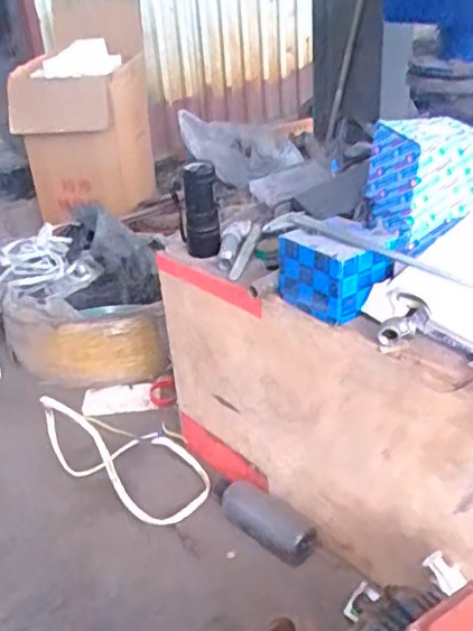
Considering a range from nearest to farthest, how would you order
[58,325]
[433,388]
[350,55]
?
[433,388] → [58,325] → [350,55]

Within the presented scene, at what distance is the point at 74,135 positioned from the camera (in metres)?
1.790

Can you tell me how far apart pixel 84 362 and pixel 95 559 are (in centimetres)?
43.9

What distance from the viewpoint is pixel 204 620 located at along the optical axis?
0.928m

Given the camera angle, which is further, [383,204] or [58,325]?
[58,325]

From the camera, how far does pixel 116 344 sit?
1321 millimetres

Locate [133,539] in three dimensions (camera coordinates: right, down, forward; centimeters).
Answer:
(-16.1, 35.1, 103.2)

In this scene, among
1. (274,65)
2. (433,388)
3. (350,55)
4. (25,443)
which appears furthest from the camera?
(274,65)

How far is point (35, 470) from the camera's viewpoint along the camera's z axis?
1.149m

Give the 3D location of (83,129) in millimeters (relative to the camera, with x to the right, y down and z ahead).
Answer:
(-417, -507, 1756)

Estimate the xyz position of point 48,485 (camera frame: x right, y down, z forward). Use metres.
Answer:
(-0.324, 0.294, 1.128)

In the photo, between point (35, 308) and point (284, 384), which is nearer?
point (284, 384)

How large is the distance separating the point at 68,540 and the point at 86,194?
1.098m

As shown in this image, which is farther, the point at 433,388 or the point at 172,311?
the point at 172,311

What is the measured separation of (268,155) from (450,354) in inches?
54.79

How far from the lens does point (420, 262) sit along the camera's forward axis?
2.579 ft

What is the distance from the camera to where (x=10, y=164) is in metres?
1.979

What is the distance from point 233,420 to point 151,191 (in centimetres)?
135.6

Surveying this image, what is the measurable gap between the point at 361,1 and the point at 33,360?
156.8 centimetres

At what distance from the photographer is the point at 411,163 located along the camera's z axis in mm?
820

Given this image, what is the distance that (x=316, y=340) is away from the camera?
86.1cm

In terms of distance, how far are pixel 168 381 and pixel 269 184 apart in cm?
46.2

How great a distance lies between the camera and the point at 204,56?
2.574 meters
